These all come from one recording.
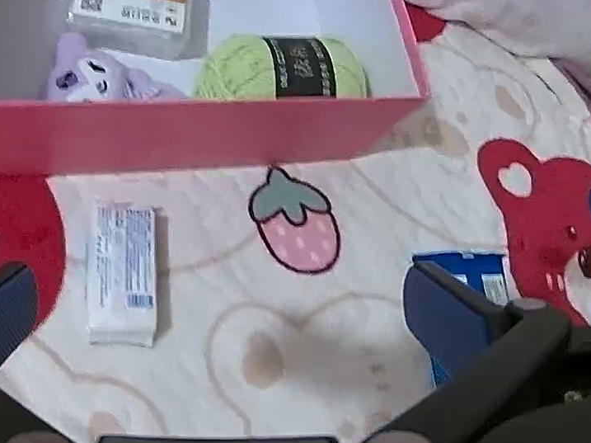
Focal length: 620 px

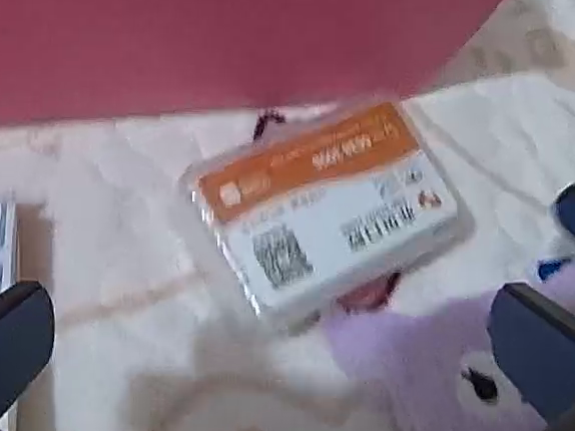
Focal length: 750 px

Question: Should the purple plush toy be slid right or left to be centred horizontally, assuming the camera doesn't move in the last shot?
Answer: left

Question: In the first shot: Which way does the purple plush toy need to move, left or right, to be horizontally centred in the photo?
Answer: right

